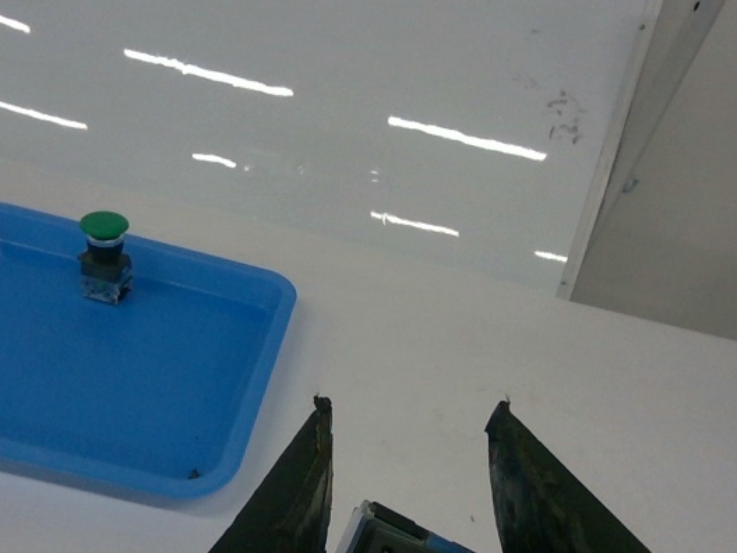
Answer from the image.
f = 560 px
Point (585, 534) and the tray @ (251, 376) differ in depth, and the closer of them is point (585, 534).
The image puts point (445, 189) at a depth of 27.5in.
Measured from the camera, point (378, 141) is 26.9in away.
